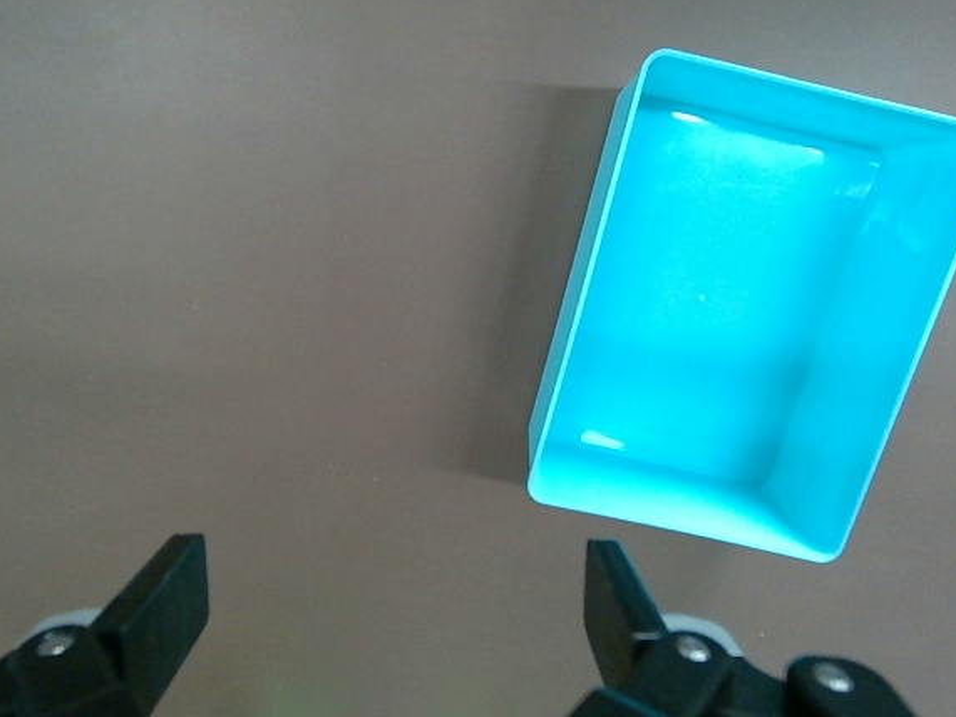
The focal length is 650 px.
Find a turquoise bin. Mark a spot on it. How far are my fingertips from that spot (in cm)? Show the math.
Where the fingertips would meet: pixel (401, 553), depth ≈ 16.4 cm
Turquoise bin: pixel (777, 230), depth ≈ 52.6 cm
Ahead = object depth - fingertip depth = 52.6 - 16.4 = 36.2 cm
Right of the fingertips ≈ 28.3 cm
Down from the fingertips ≈ -13.1 cm
Total distance = √(ahead² + right² + down²) = √(36.2² + 28.3² + (-13.1)²) = 47.8 cm
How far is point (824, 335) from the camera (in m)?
0.542
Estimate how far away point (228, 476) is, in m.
0.583
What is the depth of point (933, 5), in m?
0.485
